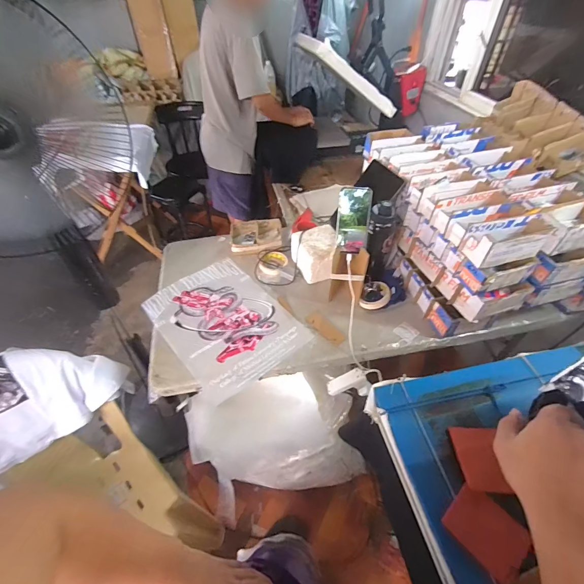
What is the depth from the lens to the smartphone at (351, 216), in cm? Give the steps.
Edges: (356, 187), (348, 253)
True span parallel to the image plane ≈ 17.6 cm
Span in the image = √((356 − 348)² + (253 − 187)²) = 66 px
Focal length ≈ 320 px
Depth = focal length × true span ÷ span in the image = 320 × 17.6 ÷ 66 = 85.3 cm
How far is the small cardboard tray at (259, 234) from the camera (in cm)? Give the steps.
Edges: (230, 238), (281, 234)
True span parallel to the image plane ≈ 18.4 cm
Span in the image = √((281 − 230)² + (238 − 234)²) = 51 px
Depth = focal length × true span ÷ span in the image = 320 × 18.4 ÷ 51 = 115.5 cm
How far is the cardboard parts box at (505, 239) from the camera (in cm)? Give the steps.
Edges: (458, 249), (549, 234)
True span parallel to the image plane ≈ 20.9 cm
Span in the image = √((549 − 458)² + (249 − 234)²) = 92 px
Depth = focal length × true span ÷ span in the image = 320 × 20.9 ÷ 92 = 72.7 cm
